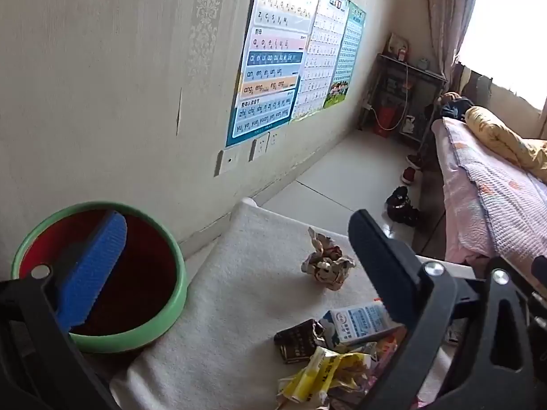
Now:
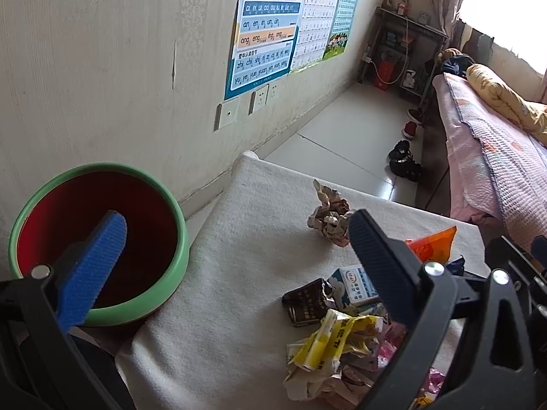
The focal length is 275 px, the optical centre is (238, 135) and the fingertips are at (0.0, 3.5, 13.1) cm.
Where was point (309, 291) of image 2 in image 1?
[300, 330]
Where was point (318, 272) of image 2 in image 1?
[310, 314]
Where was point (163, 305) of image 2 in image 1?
[159, 338]
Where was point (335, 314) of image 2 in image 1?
[323, 351]
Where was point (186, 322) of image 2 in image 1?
[180, 355]
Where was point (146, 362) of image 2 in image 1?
[141, 389]
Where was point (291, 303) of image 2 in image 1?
[283, 341]
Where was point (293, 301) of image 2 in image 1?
[285, 340]
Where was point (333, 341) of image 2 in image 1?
[322, 375]
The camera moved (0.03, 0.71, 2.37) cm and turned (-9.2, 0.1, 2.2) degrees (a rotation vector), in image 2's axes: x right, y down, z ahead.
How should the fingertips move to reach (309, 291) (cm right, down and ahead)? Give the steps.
Same point in image 1: (300, 330)
Lens distortion: too large to triangulate
Estimated depth ≈ 27.3 cm
Right of the camera ≈ 8.2 cm
Down from the camera ≈ 18.0 cm
Offset = (right, down, depth) − fingertips = (8.2, 18.0, 27.3) − (0.0, 3.5, 13.1) = (8.2, 14.5, 14.2) cm
Would closing now pinch that exact spot? no
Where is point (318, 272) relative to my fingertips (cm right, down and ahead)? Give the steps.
Same point in image 1: (310, 314)
Lens distortion: too large to triangulate
Estimated depth ≈ 32.2 cm
Right of the camera ≈ 10.7 cm
Down from the camera ≈ 18.3 cm
Offset = (right, down, depth) − fingertips = (10.7, 18.3, 32.2) − (0.0, 3.5, 13.1) = (10.7, 14.8, 19.1) cm
Would closing now pinch that exact spot? no
